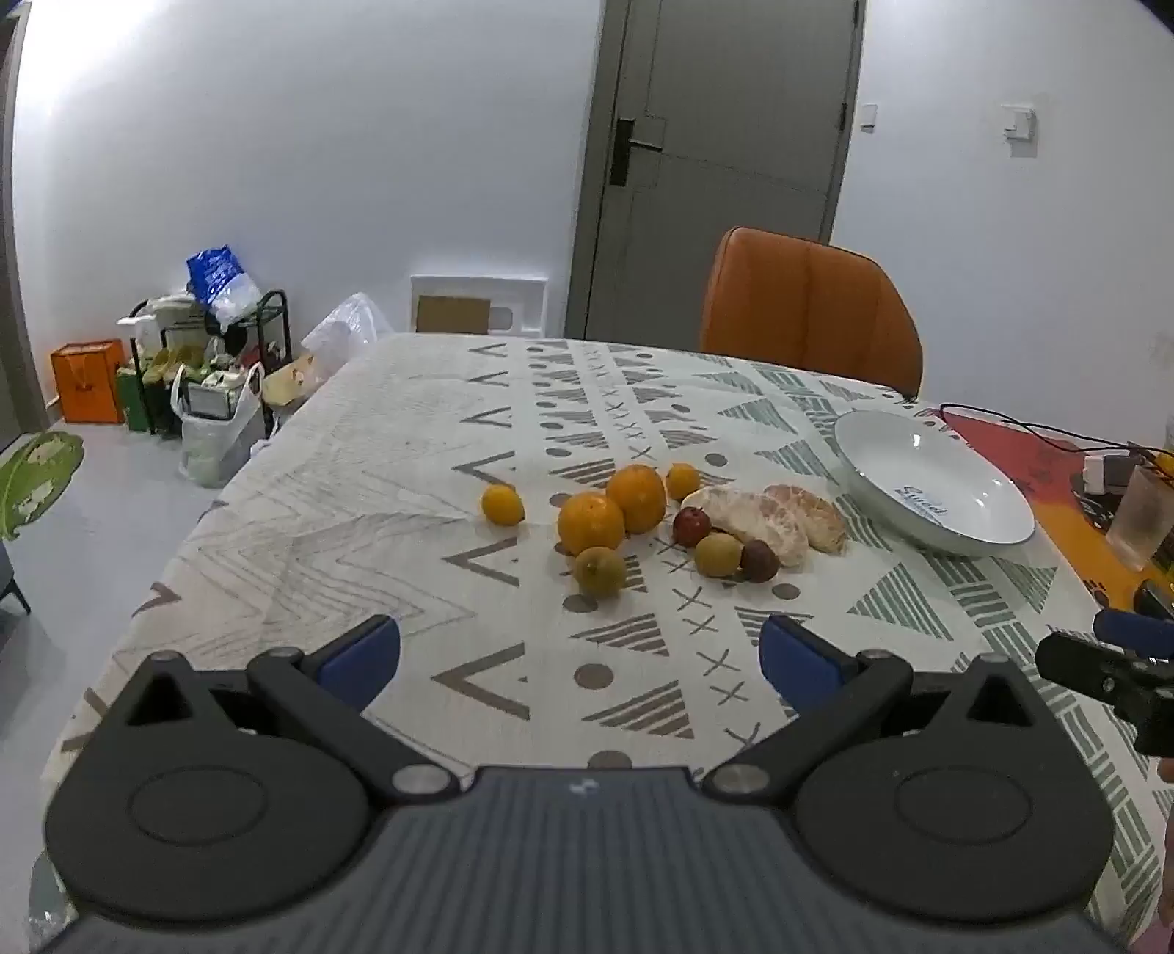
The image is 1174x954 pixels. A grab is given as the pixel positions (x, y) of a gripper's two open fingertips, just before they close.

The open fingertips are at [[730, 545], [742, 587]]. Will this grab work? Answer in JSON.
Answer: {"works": true}

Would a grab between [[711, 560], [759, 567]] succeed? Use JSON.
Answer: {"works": false, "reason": "too_narrow"}

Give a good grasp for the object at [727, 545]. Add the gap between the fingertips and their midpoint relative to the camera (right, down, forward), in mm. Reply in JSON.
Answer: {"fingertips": [[670, 554], [796, 571]], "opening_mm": 82, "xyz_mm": [92, 44, 318]}

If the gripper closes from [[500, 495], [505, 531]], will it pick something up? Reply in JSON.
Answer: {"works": true}

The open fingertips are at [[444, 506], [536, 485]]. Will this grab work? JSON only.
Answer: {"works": false, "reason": "slips"}

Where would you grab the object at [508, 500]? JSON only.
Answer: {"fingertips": [[462, 529], [539, 497]]}

